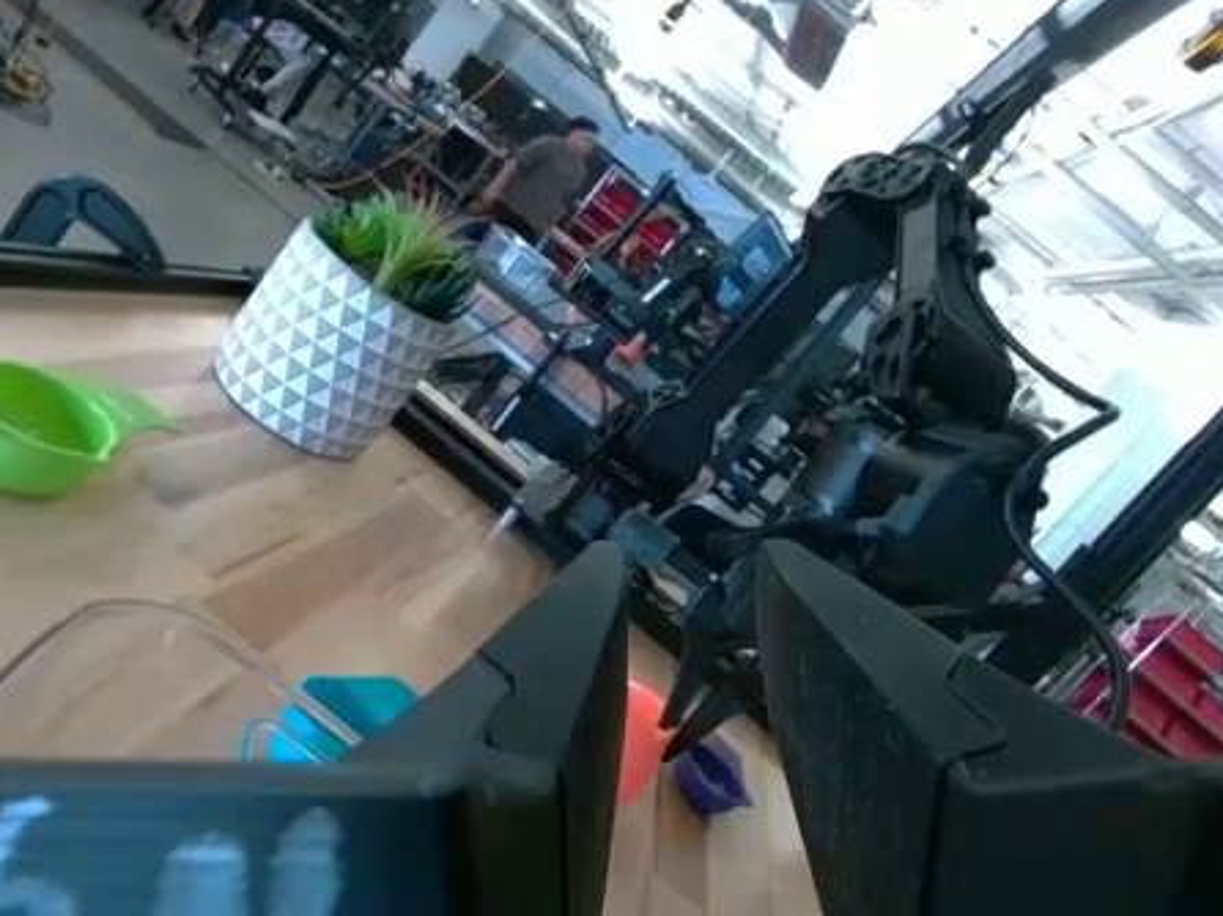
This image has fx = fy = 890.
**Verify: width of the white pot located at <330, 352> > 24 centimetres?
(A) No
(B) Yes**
(A)

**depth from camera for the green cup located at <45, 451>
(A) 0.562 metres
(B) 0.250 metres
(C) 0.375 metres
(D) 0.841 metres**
(C)

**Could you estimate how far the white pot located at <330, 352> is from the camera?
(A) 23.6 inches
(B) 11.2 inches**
(A)

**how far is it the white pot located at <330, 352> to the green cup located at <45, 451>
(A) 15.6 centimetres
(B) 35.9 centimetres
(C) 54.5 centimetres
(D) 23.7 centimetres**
(D)

